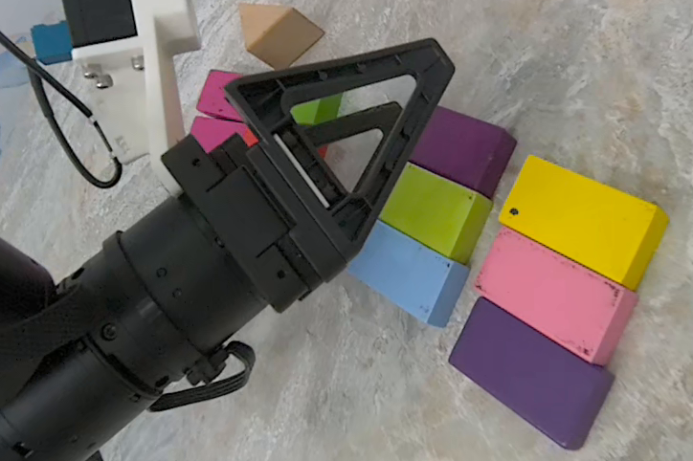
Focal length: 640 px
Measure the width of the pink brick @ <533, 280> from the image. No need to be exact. 3 centimeters
